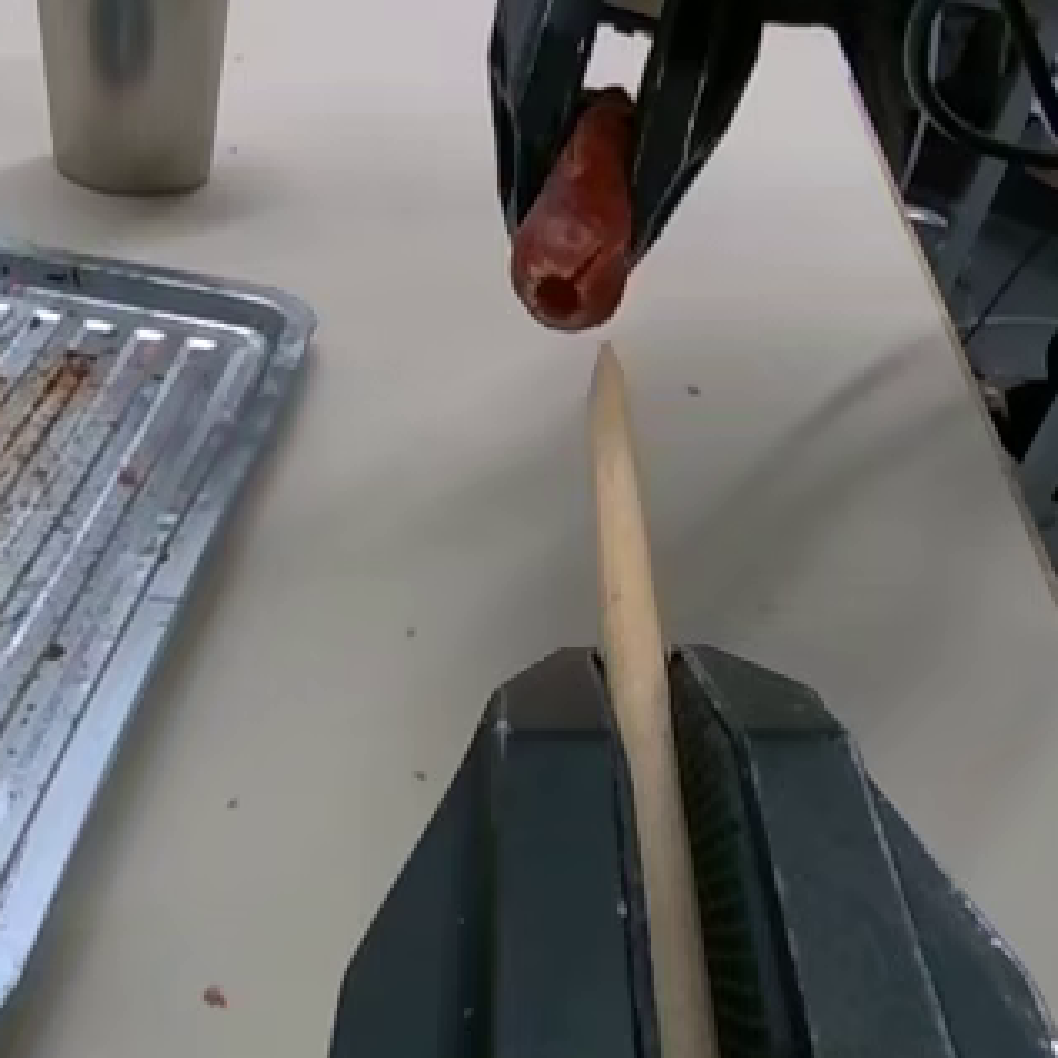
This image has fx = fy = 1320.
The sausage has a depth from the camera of 0.173 metres.
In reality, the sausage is 0.014 metres wide.
